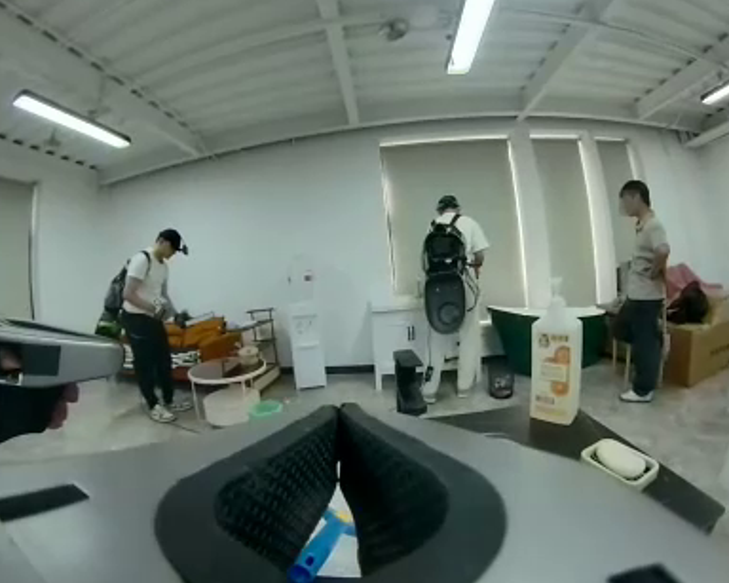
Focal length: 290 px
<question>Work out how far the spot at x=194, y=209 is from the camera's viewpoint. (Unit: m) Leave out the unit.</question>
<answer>3.28</answer>
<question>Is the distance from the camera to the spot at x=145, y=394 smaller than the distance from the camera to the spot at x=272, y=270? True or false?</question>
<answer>true</answer>
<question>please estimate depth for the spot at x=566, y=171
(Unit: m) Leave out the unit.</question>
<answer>3.12</answer>
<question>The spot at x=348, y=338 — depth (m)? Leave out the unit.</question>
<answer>3.29</answer>
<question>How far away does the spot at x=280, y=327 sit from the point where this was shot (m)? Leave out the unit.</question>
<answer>3.31</answer>
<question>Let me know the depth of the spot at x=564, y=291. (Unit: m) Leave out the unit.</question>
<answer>3.20</answer>
